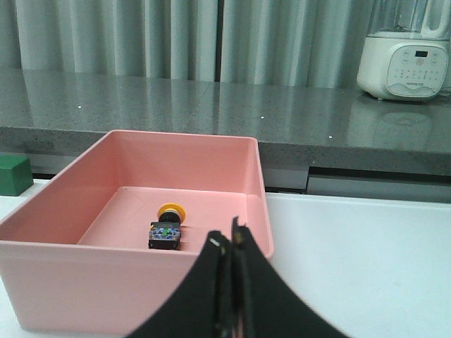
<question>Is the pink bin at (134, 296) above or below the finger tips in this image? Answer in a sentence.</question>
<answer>The pink bin at (134, 296) appears below the finger tips in the image.</answer>
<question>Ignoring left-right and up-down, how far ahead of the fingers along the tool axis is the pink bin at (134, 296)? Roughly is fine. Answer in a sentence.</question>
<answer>To be level with the pink bin at (134, 296), the gripper must still advance 14 cm.</answer>
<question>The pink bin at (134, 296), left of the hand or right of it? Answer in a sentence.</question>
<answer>In this image, the pink bin at (134, 296) sits on the gripper's left.</answer>
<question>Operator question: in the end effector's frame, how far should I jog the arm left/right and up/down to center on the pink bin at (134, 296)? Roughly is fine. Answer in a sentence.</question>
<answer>Aligning the claw with the pink bin at (134, 296) in the end effector's frame takes 8 cm to the left and 14 cm down.</answer>
